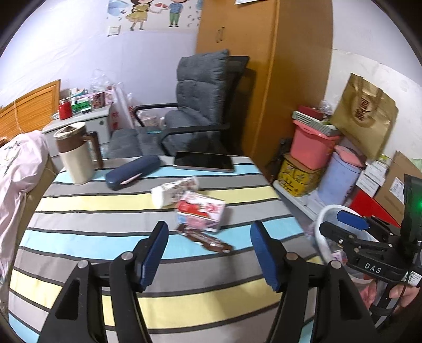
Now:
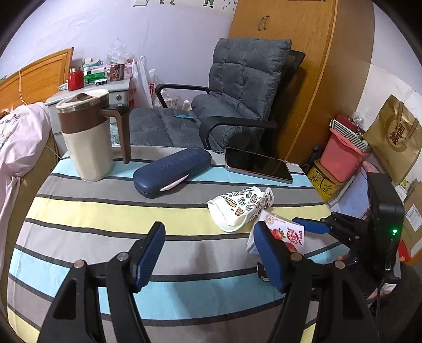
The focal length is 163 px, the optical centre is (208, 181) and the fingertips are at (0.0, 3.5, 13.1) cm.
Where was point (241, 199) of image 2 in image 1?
[174, 186]
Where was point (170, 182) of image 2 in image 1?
[127, 179]
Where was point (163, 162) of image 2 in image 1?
[124, 166]
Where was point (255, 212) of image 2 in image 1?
[177, 192]
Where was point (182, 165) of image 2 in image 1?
[136, 167]
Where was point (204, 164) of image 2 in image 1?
[154, 165]
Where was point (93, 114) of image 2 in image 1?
[76, 139]
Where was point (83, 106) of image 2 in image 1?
[70, 134]
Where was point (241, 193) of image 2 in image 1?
[176, 182]
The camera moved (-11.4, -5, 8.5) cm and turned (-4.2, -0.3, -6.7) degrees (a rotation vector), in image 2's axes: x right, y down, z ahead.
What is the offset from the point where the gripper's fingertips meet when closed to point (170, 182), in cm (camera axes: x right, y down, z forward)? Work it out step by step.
Same point in image 1: (127, 179)
Lens distortion: too large to triangulate
Estimated depth ≈ 23.4 cm
Right of the camera ≈ -5.6 cm
Down from the camera ≈ 0.2 cm
Offset = (right, down, depth) - fingertips = (-5.6, 0.2, 23.4) - (0.0, 3.5, 13.1) = (-5.6, -3.3, 10.3) cm
Would the fingertips close on that exact spot? no
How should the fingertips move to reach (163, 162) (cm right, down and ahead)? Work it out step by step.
Same point in image 1: (124, 166)
Lens distortion: too large to triangulate
Estimated depth ≈ 24.9 cm
Right of the camera ≈ -7.1 cm
Down from the camera ≈ -3.0 cm
Offset = (right, down, depth) - fingertips = (-7.1, -3.0, 24.9) - (0.0, 3.5, 13.1) = (-7.1, -6.5, 11.8) cm
Would the fingertips close on that exact spot? no
